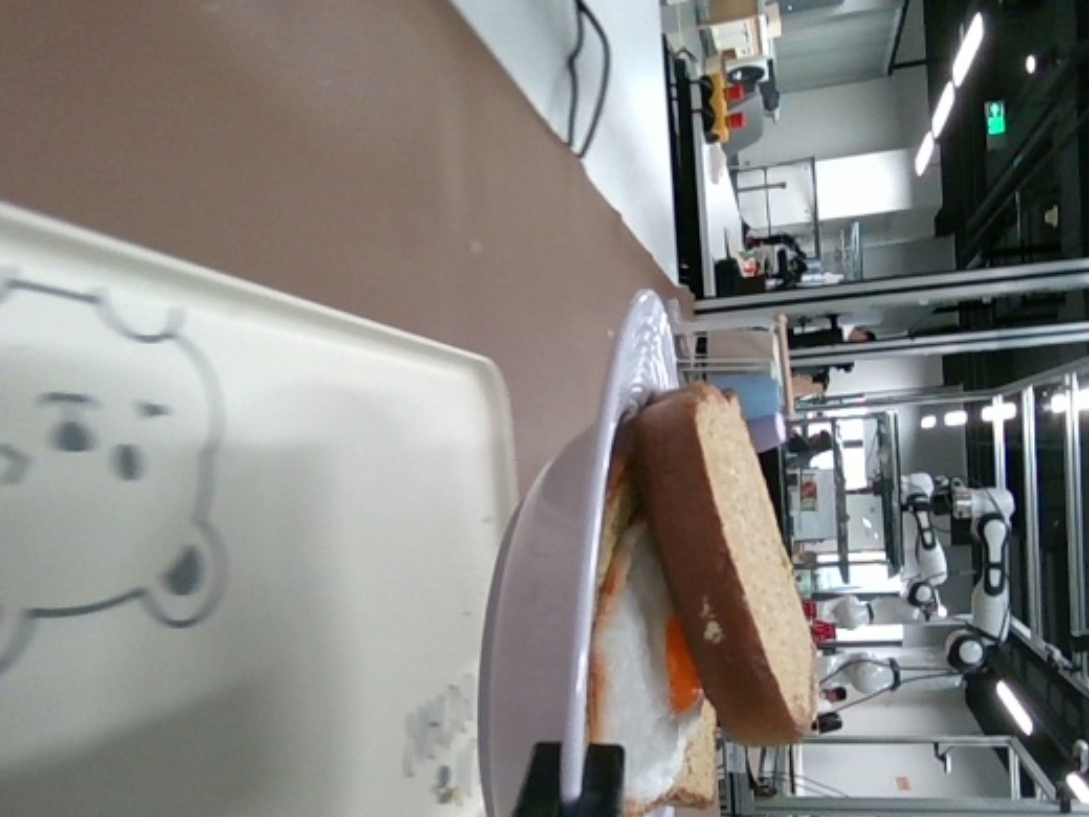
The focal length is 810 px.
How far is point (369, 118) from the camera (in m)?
0.390
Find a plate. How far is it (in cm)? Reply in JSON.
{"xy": [543, 595], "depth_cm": 16.6}
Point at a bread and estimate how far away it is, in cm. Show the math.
Location: (706, 503)
Edges: (671, 393), (780, 743)
Size in the image = sqrt((780 - 671)**2 + (743 - 393)**2) = 367 px
Physical size ~ 9.8 cm
Distance = focal length * physical size / size in the image = 810 * 9.8 / 367 = 21.6 cm
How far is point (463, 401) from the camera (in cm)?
46.8
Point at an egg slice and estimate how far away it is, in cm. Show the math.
Location: (646, 681)
Edges: (644, 805), (651, 539)
Size in the image = sqrt((651 - 644)**2 + (805 - 539)**2) = 266 px
Physical size ~ 6.7 cm
Distance = focal length * physical size / size in the image = 810 * 6.7 / 266 = 20.4 cm
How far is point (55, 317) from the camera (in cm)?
21.4
